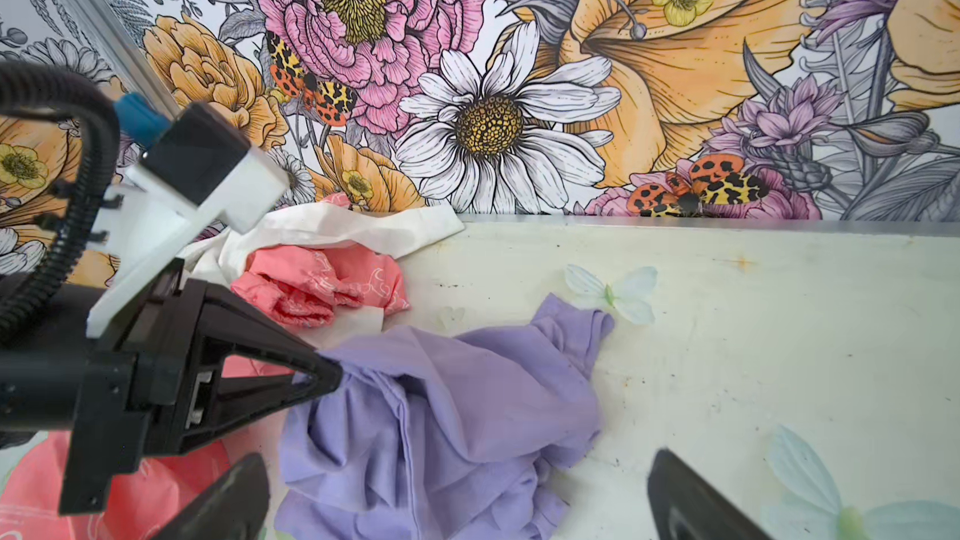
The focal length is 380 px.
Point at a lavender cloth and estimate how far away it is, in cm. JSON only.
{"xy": [454, 412], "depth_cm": 24.5}
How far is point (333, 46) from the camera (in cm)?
54.0
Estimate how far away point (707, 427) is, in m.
0.321
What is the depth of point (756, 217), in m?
0.484
